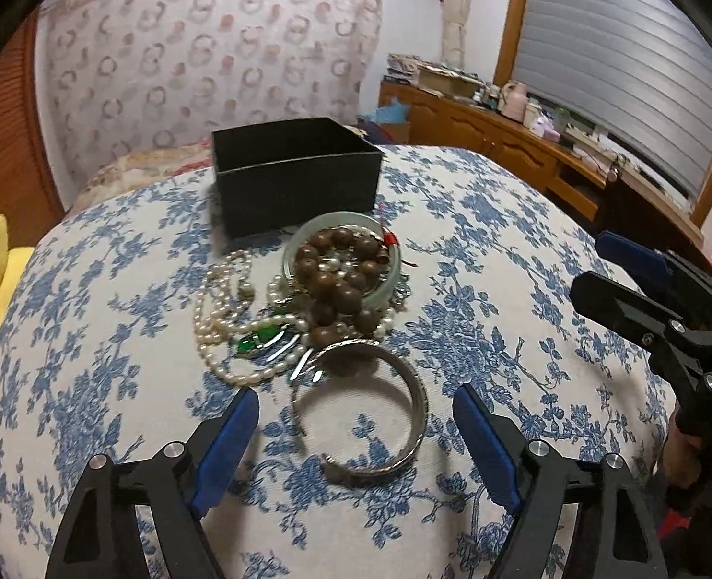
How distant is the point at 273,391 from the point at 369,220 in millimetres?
118

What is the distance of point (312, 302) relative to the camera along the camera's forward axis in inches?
5.84

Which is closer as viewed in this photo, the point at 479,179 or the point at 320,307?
the point at 320,307

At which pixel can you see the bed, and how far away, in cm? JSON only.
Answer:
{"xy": [525, 292], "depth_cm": 20.5}

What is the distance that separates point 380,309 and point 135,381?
0.485 feet

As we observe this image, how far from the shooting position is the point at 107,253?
0.630 feet

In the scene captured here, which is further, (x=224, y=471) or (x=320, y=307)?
(x=320, y=307)

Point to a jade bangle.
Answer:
(390, 285)

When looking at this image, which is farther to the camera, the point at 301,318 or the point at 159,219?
the point at 159,219

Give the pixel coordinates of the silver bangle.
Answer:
[365, 412]

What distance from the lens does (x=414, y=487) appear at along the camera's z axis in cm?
10.7

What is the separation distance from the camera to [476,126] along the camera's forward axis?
1.314 metres

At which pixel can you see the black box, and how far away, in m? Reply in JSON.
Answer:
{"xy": [296, 170], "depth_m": 0.193}

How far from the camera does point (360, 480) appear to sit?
0.108 m

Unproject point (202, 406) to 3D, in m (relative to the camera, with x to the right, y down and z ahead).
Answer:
(-0.075, 0.056, 0.122)

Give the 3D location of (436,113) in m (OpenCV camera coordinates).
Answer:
(0.484, -1.078, 1.525)

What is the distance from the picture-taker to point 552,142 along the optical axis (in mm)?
1086

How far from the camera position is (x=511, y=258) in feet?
0.769

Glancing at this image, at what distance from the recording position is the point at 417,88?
5.304ft

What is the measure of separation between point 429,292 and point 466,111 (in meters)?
1.614

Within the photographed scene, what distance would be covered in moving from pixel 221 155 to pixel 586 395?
1.234 ft
